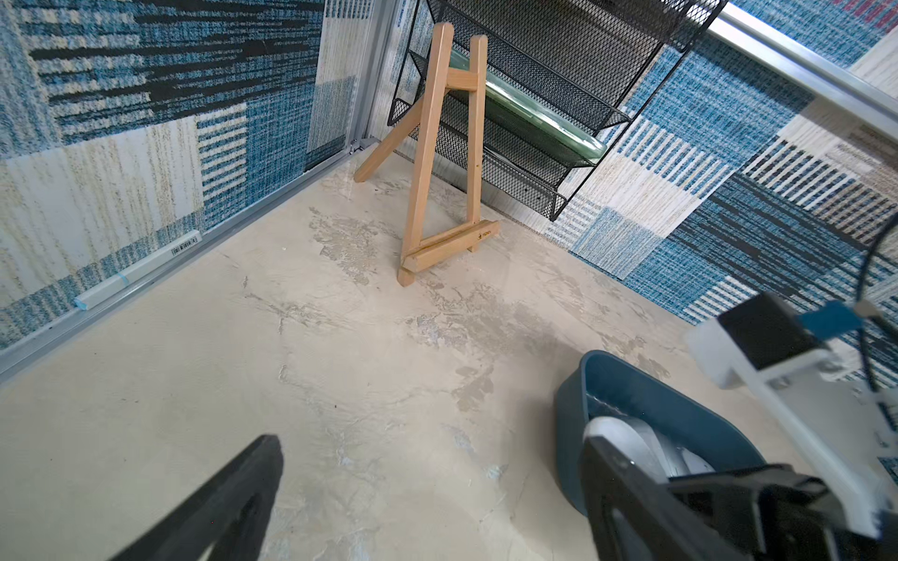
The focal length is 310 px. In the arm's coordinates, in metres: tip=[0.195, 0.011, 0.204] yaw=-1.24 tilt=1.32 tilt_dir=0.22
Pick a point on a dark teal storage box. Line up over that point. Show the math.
Dark teal storage box: pixel (606, 378)
Spot straight below the gripper: (325, 553)
Gap right in the image ≈ 0.282 m
Gap up in the image ≈ 0.159 m
Image right, in the arm's axes = (cos(yaw), sin(yaw)) = (cos(-1.24), sin(-1.24)) = (0.325, -0.946)
Image up, in the arm's axes = (-sin(yaw), cos(yaw)) = (0.946, 0.325)
Move = gap right * image right + gap up * image up = 0.282 * (0.325, -0.946) + 0.159 * (0.946, 0.325) = (0.242, -0.215) m
Target = tip + move = (0.195, 0.011) + (0.242, -0.215) = (0.437, -0.204) m
Distance to move = sqrt(0.242^2 + (-0.215)^2) = 0.324 m
Lined up before the move (within 0.02 m)? 0.324 >= 0.02, so no
